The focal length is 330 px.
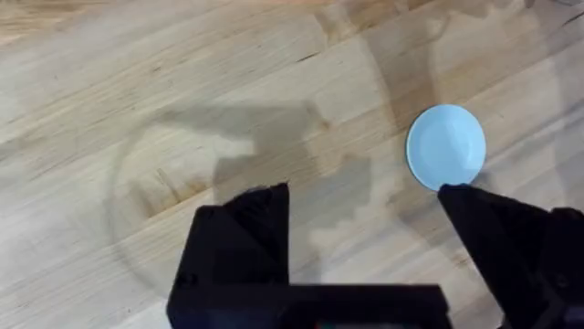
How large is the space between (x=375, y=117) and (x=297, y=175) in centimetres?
12.6

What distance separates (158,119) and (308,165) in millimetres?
183

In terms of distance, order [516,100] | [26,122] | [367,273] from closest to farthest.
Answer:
1. [26,122]
2. [367,273]
3. [516,100]

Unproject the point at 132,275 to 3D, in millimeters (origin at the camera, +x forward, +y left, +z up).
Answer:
(377, 178, -122)

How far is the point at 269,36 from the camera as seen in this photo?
0.396 metres

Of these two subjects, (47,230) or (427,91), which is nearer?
(47,230)

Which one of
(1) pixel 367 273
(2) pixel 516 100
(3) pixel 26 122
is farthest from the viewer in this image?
(2) pixel 516 100

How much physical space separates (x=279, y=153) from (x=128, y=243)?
20.0 cm

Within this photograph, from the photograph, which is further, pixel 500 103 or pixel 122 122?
pixel 500 103

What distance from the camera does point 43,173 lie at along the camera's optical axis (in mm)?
357

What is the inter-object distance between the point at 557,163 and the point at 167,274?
549mm

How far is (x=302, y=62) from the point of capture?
15.92 inches

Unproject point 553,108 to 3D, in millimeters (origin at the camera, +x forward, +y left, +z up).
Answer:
(473, -376, 85)

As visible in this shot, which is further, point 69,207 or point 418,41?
point 418,41

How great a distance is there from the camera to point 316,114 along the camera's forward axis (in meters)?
0.410

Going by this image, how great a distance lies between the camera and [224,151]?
39.1 centimetres

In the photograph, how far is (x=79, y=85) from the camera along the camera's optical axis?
0.360 meters

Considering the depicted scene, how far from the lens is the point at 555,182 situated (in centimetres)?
47.8

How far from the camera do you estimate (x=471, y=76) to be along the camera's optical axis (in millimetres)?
447

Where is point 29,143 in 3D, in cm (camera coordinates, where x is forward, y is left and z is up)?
(35.3, 27.6, 2.5)

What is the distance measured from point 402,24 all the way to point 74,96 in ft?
1.308

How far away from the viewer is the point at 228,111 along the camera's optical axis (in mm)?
390

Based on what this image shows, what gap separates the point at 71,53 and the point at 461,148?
1.575ft
